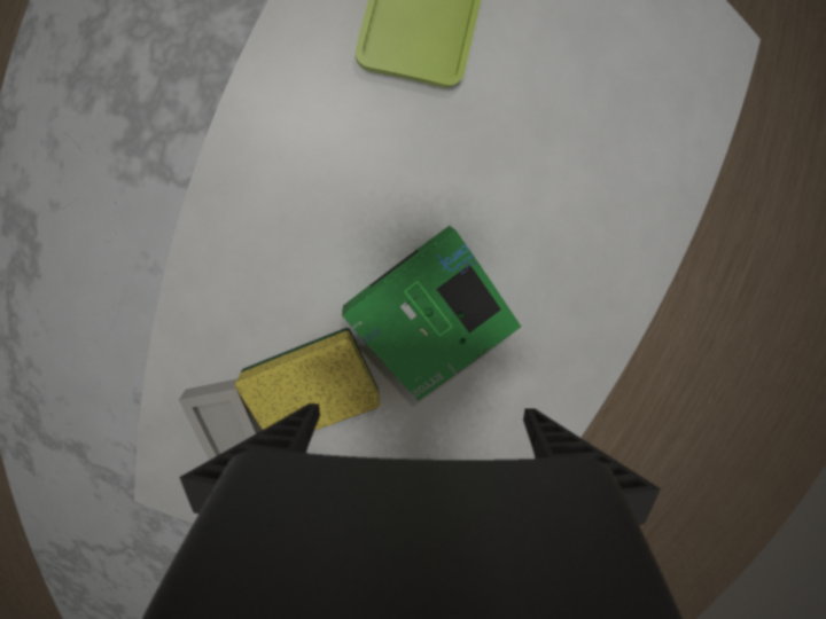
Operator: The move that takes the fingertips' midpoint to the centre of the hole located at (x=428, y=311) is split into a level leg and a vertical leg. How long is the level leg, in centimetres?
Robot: 2.7 cm
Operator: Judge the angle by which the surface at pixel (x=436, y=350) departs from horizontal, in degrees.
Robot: 0°
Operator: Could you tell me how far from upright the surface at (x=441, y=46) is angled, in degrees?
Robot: 90°
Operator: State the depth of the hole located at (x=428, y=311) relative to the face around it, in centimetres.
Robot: 0.4 cm
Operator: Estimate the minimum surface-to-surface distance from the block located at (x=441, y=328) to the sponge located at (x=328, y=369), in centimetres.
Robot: 0.7 cm
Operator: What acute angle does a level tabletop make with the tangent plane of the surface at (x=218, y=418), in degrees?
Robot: 0°
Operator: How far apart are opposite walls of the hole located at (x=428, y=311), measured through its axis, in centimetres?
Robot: 0.7 cm
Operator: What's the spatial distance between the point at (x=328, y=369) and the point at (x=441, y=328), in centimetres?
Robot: 8.1 cm
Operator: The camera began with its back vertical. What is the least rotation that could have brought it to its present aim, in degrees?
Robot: 69°
